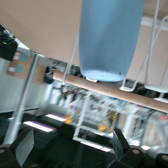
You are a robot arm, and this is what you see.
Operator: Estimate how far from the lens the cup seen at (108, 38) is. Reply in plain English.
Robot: The distance between the lens and the cup seen at (108, 38) is 0.129 m.
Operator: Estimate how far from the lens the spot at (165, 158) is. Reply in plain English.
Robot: The distance between the lens and the spot at (165, 158) is 0.095 m.
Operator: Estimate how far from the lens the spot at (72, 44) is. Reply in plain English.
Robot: The distance between the lens and the spot at (72, 44) is 0.559 m.
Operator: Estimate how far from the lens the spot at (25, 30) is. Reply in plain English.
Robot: The distance between the lens and the spot at (25, 30) is 0.562 m.
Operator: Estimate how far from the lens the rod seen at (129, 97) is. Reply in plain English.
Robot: The distance between the lens and the rod seen at (129, 97) is 0.191 m.
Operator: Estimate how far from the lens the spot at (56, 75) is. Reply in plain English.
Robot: The distance between the lens and the spot at (56, 75) is 0.200 m.
